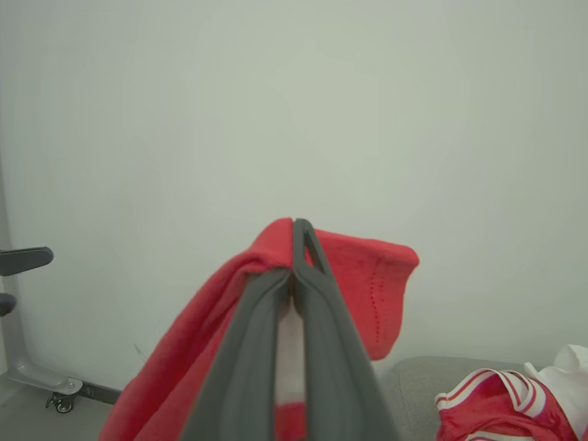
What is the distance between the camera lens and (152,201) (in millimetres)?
596

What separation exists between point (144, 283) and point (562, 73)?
0.819 m

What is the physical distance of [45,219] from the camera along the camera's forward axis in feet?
2.102

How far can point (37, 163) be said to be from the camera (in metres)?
0.614

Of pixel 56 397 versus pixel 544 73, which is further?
pixel 56 397

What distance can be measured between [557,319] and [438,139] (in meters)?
0.366

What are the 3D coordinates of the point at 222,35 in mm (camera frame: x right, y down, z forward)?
(-121, -316, 509)

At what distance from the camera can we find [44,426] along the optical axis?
63.9 cm

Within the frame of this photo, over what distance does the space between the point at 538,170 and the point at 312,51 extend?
0.400 metres

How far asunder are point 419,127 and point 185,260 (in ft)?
1.620

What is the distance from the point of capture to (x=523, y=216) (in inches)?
19.71

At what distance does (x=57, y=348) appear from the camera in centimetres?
71.3

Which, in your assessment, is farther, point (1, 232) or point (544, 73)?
point (1, 232)

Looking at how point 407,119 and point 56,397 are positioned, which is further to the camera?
point 56,397

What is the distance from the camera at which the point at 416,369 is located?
483 mm

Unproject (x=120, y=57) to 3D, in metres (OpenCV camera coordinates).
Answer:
(-0.323, -0.304, 0.540)

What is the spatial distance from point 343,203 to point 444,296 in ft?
0.785

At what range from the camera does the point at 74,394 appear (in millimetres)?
678

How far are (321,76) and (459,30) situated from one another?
0.210 m

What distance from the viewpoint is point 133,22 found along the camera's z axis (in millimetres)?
522

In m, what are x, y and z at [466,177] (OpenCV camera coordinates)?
(0.275, -0.068, 0.502)
